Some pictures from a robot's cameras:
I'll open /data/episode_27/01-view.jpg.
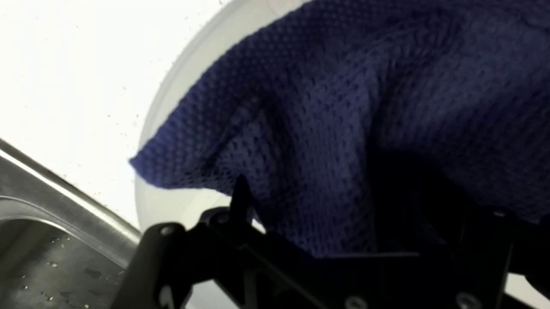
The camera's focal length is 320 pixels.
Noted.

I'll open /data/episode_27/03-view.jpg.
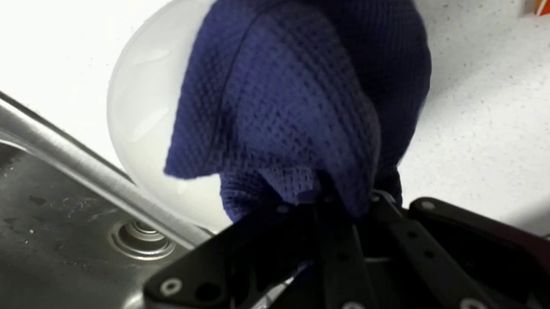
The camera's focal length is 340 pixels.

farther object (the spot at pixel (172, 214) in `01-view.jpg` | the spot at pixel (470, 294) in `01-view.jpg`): spot at pixel (172, 214) in `01-view.jpg`
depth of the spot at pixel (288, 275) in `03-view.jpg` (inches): 4.9
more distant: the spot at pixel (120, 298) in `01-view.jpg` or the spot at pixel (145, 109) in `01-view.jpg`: spot at pixel (145, 109) in `01-view.jpg`
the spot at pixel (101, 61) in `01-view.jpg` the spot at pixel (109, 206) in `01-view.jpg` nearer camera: spot at pixel (101, 61) in `01-view.jpg`
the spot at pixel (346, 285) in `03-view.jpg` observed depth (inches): 3.1
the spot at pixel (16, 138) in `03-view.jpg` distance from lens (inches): 11.8
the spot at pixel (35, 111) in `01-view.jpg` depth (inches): 7.5
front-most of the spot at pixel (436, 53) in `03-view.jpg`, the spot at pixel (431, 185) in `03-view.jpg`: spot at pixel (436, 53) in `03-view.jpg`
